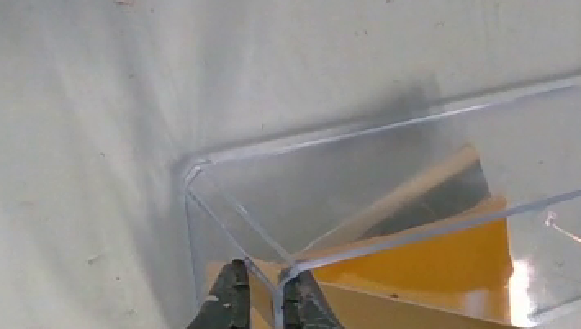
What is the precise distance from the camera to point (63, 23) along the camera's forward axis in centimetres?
15.7

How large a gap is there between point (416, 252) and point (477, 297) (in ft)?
0.11

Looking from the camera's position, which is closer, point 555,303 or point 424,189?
point 424,189

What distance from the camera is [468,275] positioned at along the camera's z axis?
8.56 inches

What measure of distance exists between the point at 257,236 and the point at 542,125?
0.340 ft

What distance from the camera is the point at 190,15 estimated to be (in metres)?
0.17

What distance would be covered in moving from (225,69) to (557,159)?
0.13 m

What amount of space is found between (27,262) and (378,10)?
0.11 meters

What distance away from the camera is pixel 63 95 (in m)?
0.16

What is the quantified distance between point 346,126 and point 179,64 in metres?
0.05

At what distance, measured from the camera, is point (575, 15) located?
0.731 ft

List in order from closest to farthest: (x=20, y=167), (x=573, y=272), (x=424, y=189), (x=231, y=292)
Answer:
1. (x=231, y=292)
2. (x=20, y=167)
3. (x=424, y=189)
4. (x=573, y=272)

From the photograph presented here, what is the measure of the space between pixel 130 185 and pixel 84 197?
0.01 meters

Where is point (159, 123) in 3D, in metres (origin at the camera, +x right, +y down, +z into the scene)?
(-0.033, -0.010, 0.175)

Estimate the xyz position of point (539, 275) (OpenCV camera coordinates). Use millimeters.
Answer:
(91, 41, 257)

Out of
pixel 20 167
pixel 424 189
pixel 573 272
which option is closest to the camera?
pixel 20 167

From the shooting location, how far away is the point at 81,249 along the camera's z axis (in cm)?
17.7

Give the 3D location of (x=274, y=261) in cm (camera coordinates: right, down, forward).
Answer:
(-0.5, 2.8, 20.0)

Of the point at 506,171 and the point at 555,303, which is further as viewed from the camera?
the point at 555,303

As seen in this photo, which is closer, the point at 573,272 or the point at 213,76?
the point at 213,76

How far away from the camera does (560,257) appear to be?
0.26m

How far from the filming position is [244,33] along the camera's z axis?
0.18 m

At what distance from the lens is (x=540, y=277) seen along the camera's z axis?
0.26 meters
